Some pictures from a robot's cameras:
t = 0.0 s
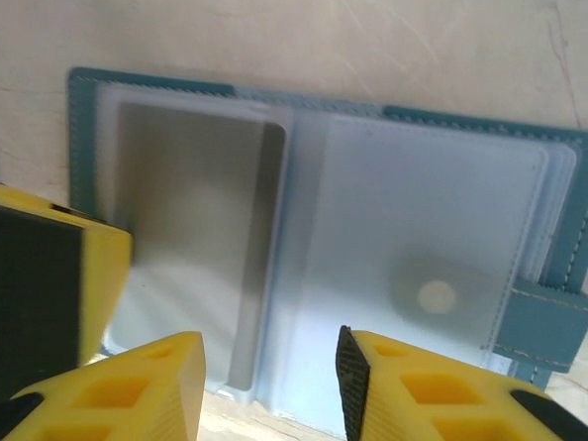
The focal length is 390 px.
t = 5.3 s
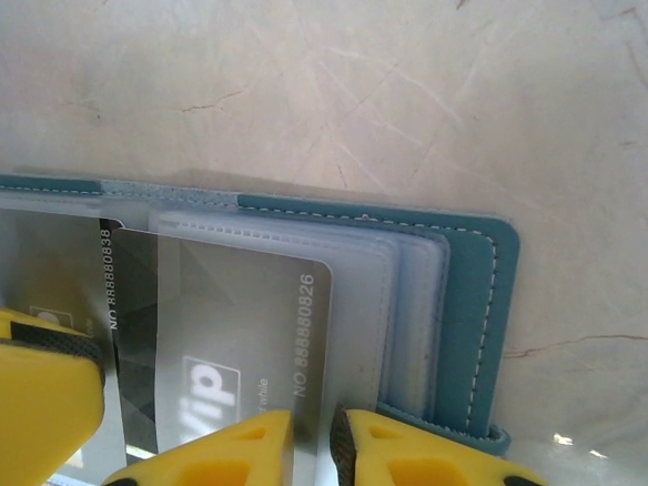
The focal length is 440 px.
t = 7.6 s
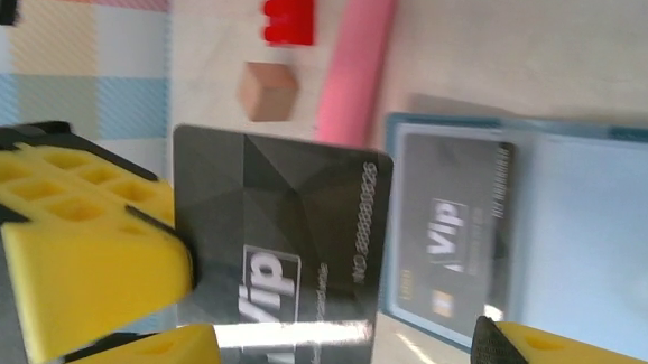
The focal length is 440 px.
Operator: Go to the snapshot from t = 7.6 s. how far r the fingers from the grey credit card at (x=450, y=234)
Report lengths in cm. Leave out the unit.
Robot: 10.8
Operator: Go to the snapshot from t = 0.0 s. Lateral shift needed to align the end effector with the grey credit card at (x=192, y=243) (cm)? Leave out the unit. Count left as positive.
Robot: 2.7
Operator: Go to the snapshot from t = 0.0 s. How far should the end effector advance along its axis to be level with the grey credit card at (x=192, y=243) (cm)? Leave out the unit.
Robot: 4.4
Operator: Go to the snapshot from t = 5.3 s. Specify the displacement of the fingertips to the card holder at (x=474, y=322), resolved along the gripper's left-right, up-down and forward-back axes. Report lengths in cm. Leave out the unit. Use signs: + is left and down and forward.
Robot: (-2.9, -2.7, 0.1)
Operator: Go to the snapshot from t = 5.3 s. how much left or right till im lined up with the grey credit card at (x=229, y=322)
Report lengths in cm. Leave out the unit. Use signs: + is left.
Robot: 1.9
